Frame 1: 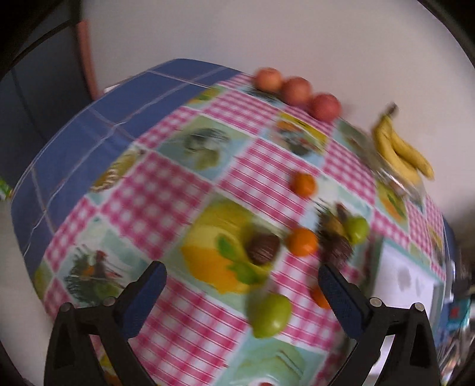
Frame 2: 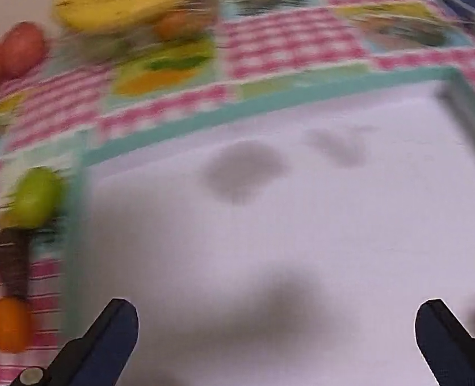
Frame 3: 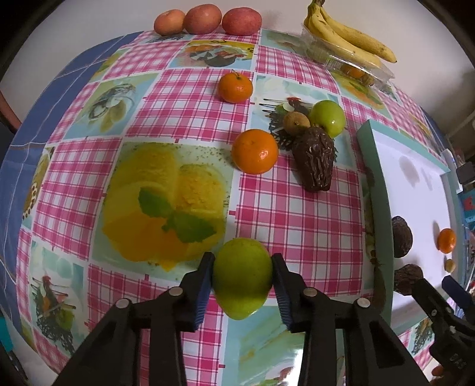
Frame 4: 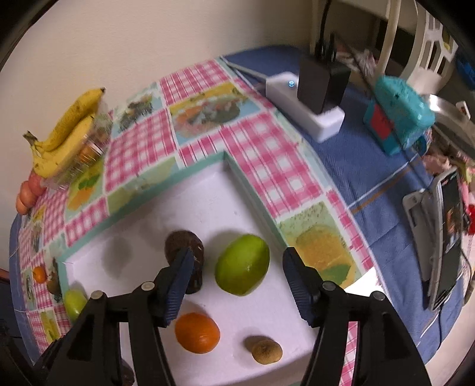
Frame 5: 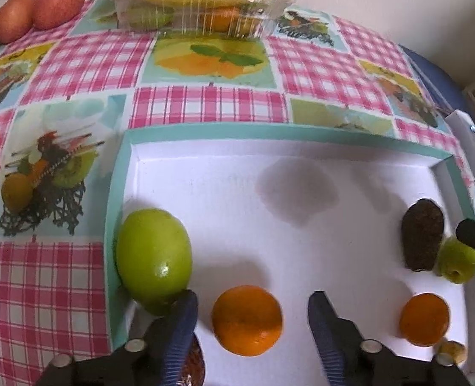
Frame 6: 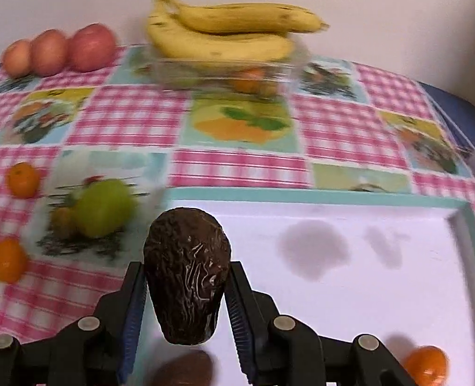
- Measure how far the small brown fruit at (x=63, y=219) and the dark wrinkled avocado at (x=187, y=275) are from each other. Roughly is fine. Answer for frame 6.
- 14 centimeters
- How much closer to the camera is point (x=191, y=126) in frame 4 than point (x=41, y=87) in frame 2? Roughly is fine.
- 14 centimeters
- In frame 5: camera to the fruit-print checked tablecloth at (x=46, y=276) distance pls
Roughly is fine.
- 12 centimeters
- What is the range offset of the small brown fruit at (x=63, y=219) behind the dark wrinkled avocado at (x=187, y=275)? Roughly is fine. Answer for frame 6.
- 9 centimeters
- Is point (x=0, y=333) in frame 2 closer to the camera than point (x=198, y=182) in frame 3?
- No
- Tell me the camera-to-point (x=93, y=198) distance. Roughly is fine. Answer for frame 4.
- 21 centimeters
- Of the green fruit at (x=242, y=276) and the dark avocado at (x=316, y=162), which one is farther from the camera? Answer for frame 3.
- The dark avocado
